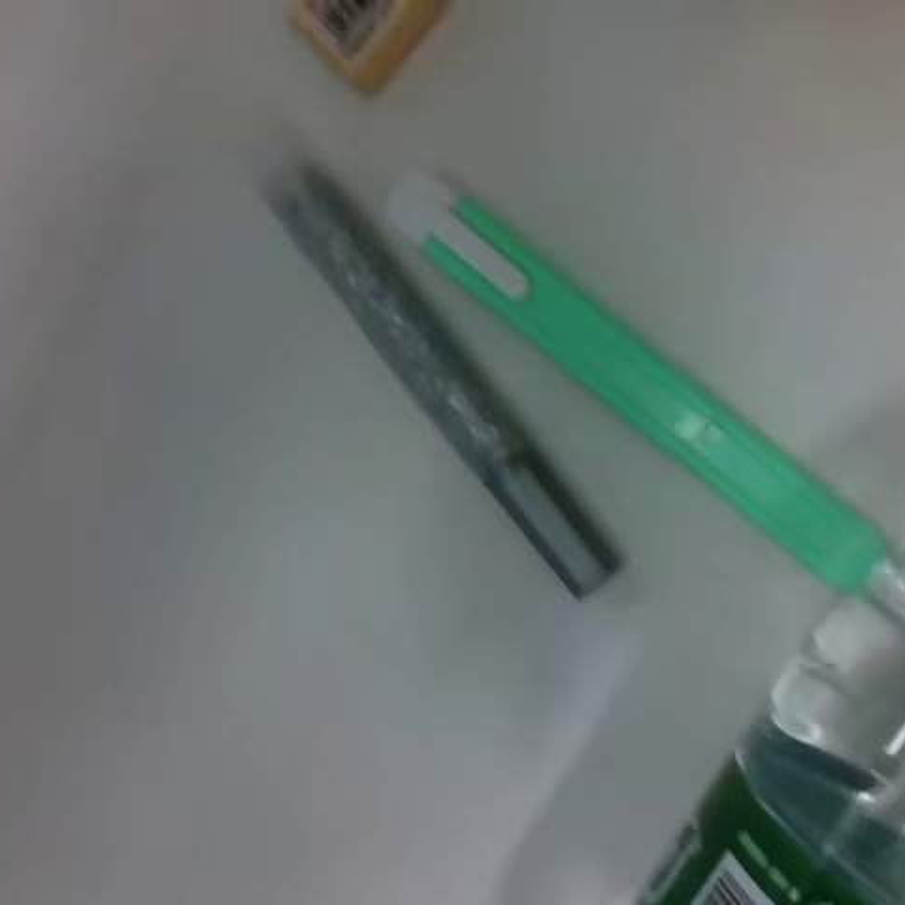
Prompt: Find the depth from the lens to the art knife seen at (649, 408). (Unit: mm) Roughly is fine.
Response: The art knife seen at (649, 408) is at a depth of 228mm.

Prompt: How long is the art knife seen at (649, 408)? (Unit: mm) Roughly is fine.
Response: Tip to tip, the art knife seen at (649, 408) measures about 123mm.

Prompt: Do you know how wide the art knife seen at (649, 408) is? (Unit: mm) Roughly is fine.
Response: A gripper closing on the art knife seen at (649, 408) needs an opening of about 15mm.

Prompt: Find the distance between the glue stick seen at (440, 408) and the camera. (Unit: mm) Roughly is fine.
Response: The picture puts the glue stick seen at (440, 408) at a depth of 238mm.

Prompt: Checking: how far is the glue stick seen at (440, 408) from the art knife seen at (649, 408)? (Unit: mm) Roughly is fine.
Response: The segment joining the glue stick seen at (440, 408) and the art knife seen at (649, 408) has a length of 44mm.

